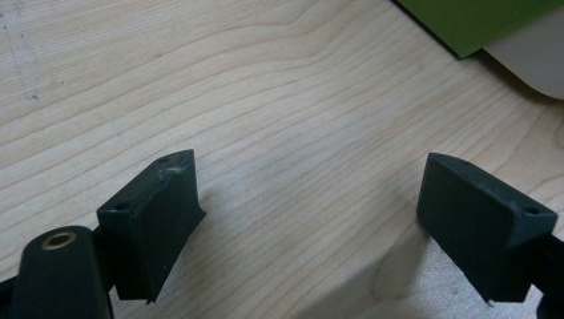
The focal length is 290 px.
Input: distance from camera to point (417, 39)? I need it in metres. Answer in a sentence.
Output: Point (417, 39) has a depth from the camera of 0.170 metres.
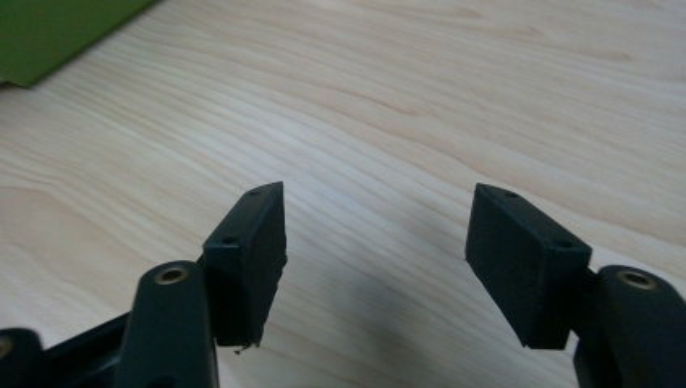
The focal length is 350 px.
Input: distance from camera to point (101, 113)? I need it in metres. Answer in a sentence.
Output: Point (101, 113) has a depth from the camera of 0.177 metres.
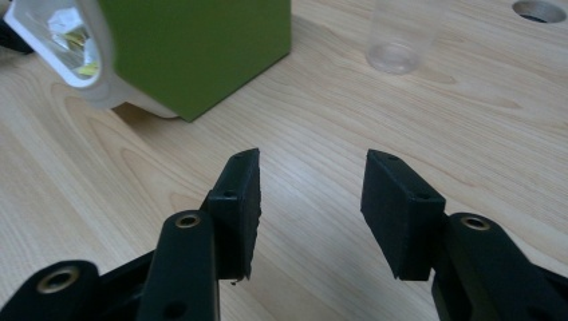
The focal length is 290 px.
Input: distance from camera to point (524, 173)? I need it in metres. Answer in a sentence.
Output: Point (524, 173) has a depth from the camera of 0.192 metres.
